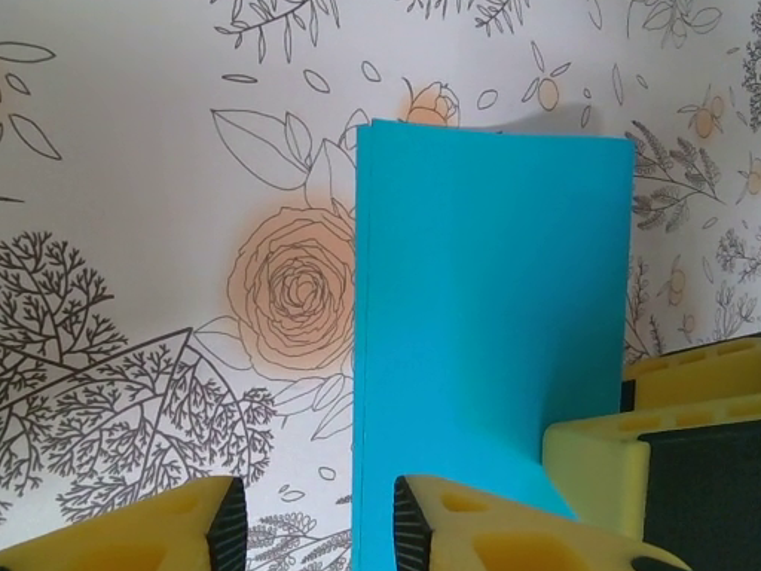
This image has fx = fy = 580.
**Estimate the gripper-frame move that brings the fingertips to the teal paper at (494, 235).**
4.8 centimeters to the right, 1.6 centimeters up, 7.9 centimeters forward

